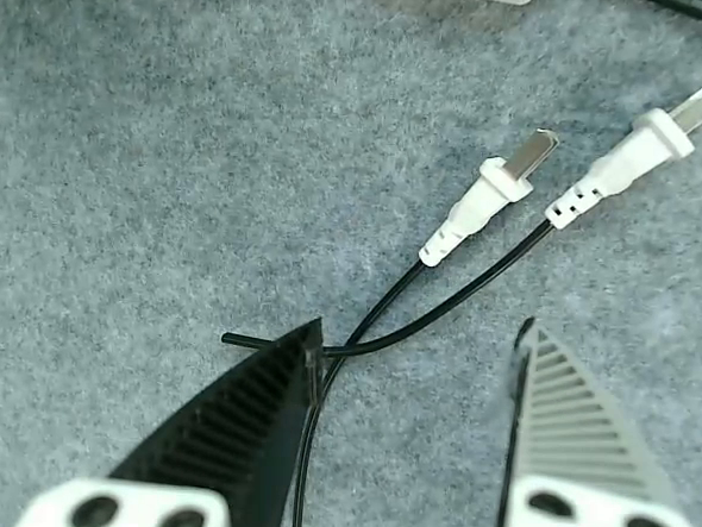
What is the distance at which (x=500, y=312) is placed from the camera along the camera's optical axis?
17.5cm

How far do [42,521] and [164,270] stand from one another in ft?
0.477

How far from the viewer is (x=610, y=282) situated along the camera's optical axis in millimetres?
164

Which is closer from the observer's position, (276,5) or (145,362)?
(276,5)

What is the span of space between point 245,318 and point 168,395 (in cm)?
5.1

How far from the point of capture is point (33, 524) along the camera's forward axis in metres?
0.069

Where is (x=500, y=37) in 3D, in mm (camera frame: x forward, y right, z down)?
(159, 44, -67)

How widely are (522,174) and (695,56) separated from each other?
5.6 cm

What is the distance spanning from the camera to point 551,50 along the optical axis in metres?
0.156

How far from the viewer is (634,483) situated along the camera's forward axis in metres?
0.079

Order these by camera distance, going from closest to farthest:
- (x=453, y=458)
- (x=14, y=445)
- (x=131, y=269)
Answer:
(x=453, y=458), (x=131, y=269), (x=14, y=445)

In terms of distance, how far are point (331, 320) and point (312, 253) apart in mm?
25

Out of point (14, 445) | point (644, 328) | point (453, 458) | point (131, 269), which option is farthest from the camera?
point (14, 445)

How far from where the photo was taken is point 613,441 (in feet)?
0.290

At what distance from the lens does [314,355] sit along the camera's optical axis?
0.397ft

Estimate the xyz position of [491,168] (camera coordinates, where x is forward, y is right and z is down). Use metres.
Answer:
(0.148, 0.039, -0.026)

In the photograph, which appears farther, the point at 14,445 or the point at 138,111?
the point at 14,445

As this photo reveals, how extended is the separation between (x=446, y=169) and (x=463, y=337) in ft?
0.183

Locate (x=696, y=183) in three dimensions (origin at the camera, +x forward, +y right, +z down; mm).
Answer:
(152, 97, -22)

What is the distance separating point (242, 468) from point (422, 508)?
130mm

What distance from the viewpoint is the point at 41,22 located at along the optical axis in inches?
7.92

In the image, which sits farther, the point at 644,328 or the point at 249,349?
the point at 249,349

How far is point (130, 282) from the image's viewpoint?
0.213 meters
